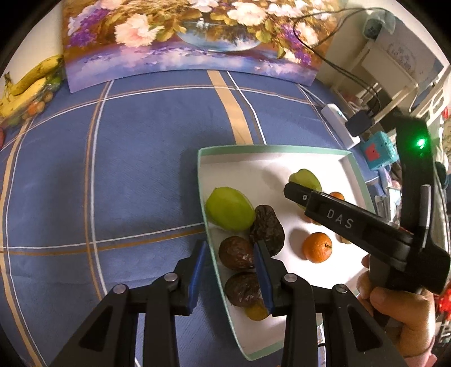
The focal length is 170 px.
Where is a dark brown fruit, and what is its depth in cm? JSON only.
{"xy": [267, 228], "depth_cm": 16.3}
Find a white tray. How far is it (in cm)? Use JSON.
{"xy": [259, 171], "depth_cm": 21.6}
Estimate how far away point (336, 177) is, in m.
0.260
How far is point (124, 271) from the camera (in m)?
0.139
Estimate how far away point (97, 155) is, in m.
0.165
